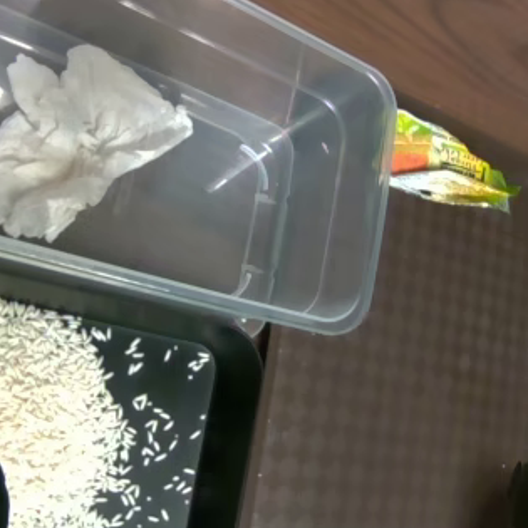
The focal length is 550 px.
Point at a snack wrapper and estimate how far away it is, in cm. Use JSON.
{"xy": [440, 171], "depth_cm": 39.9}
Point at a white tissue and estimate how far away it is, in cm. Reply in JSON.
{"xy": [93, 124], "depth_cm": 27.1}
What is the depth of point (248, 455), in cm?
30.6
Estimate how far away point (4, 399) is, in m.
0.27
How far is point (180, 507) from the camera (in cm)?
30.4
